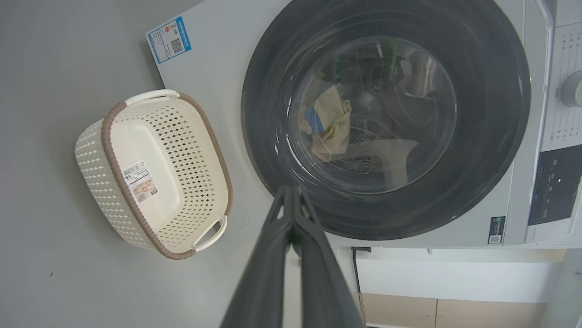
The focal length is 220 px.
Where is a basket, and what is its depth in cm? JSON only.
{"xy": [150, 160], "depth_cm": 50.8}
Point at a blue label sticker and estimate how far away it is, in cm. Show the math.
Pixel: (170, 44)
Edge pixels: (163, 25), (176, 55)
Size in the image = sqrt((176 - 163)^2 + (55 - 25)^2) = 33 px
Real size: about 7.0 cm
Depth = focal length * real size / size in the image = 220 * 7.0 / 33 = 46.7 cm
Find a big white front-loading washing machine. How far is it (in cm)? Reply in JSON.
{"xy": [445, 79], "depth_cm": 38.6}
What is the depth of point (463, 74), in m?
0.353
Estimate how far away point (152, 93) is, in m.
0.344
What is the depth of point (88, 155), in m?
0.320
